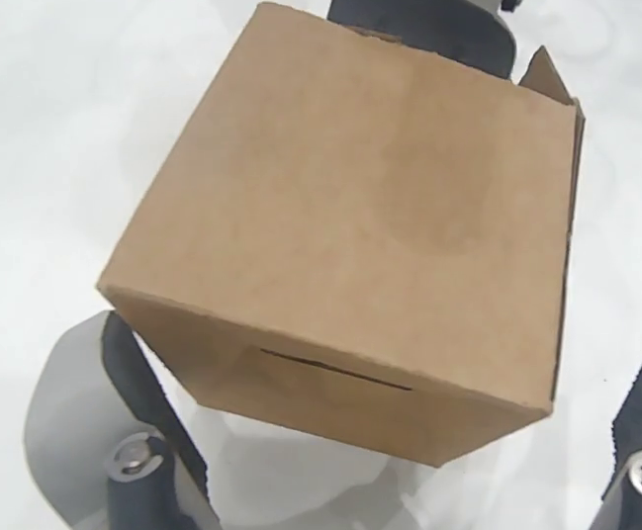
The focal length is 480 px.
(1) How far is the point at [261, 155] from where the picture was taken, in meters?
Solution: 0.096 m
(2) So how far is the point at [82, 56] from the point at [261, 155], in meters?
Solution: 0.168 m
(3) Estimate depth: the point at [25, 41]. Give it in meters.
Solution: 0.227 m
